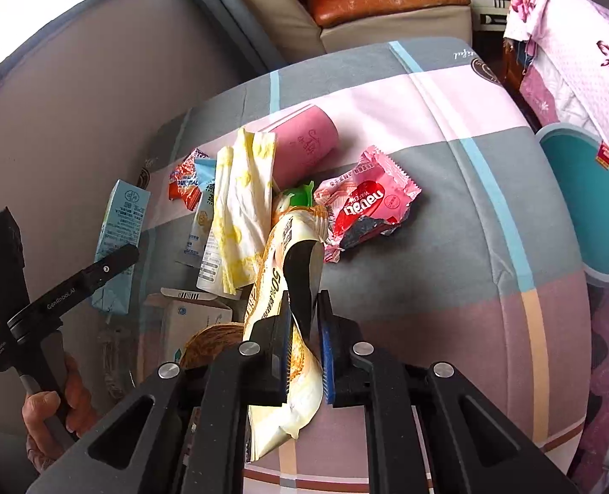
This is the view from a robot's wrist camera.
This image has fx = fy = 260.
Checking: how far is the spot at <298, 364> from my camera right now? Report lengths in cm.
The depth is 11.4 cm.
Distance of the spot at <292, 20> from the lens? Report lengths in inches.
I'd estimate 26.3 in.
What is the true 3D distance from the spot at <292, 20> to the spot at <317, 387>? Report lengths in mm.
Roughly 1036 mm.
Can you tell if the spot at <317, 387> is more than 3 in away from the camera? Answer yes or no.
yes
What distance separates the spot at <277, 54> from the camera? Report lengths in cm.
About 75.7 cm from the camera.
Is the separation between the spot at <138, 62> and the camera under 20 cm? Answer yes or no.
no
